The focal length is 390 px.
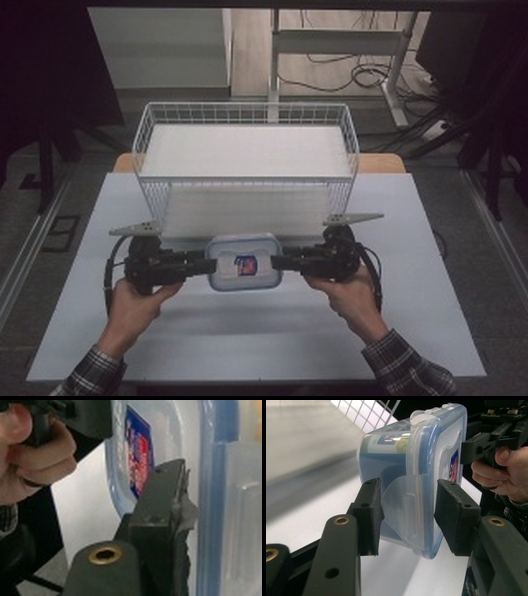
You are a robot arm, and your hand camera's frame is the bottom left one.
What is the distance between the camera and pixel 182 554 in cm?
8.2

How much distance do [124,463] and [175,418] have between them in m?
0.07

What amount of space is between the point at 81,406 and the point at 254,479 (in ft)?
0.38

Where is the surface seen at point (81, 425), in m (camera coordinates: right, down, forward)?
(-0.023, -0.036, 0.197)

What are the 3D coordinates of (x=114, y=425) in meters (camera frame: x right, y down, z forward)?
(-0.007, -0.036, 0.195)

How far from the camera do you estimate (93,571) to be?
69 millimetres

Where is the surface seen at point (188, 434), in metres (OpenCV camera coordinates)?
(0.016, -0.018, 0.108)

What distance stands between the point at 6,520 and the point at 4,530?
0.47 inches

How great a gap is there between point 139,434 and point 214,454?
82 mm

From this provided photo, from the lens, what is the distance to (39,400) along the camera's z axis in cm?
20.8

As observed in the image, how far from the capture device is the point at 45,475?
0.980 feet

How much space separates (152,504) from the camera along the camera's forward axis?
0.08m

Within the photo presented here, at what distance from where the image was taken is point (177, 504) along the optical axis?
0.276 feet

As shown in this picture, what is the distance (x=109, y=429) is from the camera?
19.3cm

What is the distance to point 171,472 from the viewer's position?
0.316 ft

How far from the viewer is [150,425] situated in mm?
156
